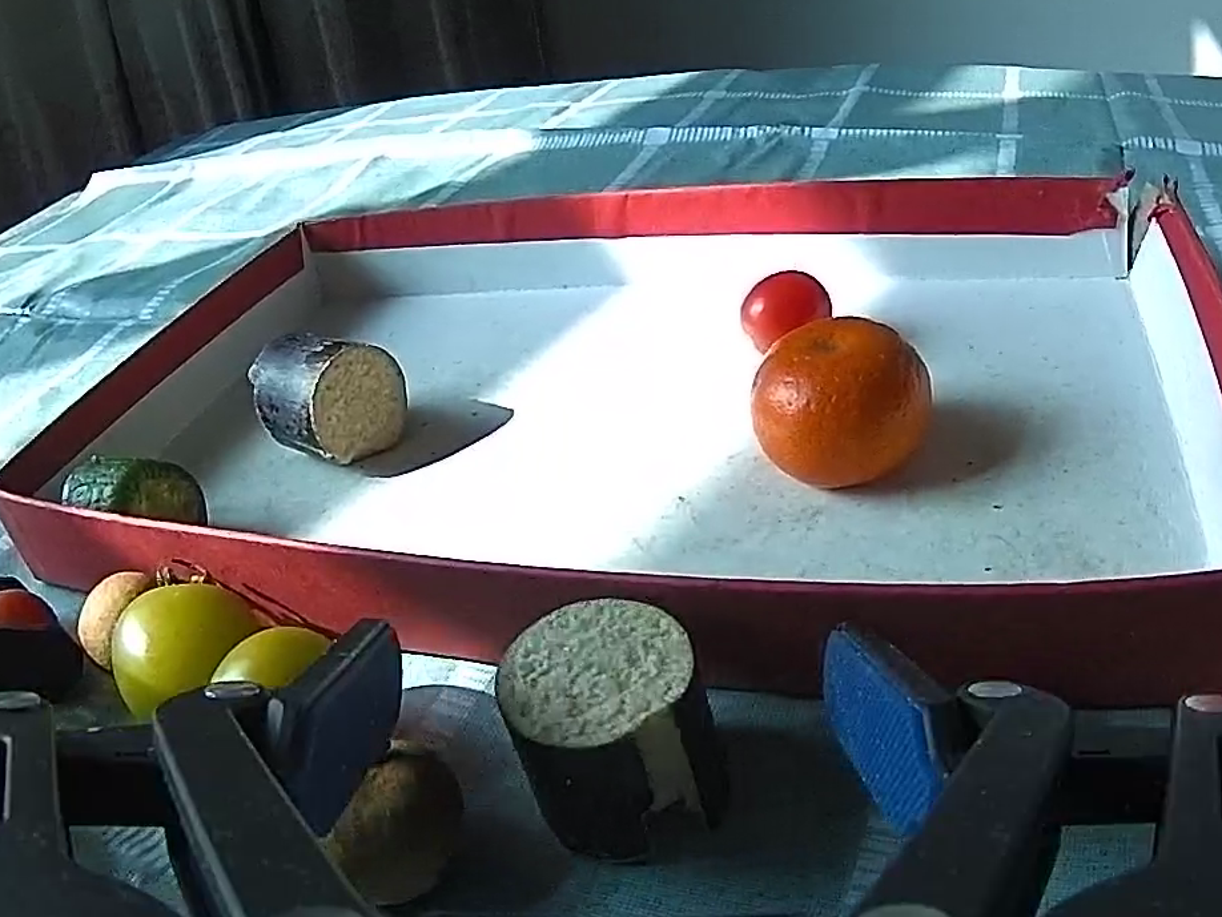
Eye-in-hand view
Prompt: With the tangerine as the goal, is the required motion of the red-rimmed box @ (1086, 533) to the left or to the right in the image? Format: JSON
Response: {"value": "left"}

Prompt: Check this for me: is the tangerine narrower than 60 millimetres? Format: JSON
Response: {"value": true}

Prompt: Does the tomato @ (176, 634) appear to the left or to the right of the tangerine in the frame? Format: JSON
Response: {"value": "left"}

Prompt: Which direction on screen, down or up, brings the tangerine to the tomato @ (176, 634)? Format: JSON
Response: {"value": "down"}

